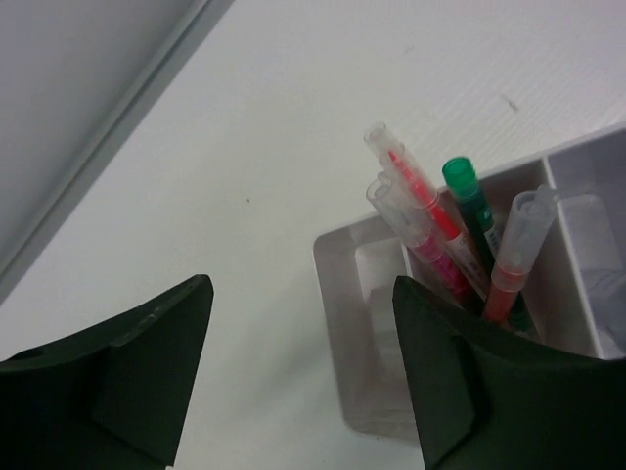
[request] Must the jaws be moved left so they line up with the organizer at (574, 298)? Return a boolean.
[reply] false
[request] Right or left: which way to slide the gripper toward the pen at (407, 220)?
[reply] right
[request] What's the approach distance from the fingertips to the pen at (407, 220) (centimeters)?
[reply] 1.0
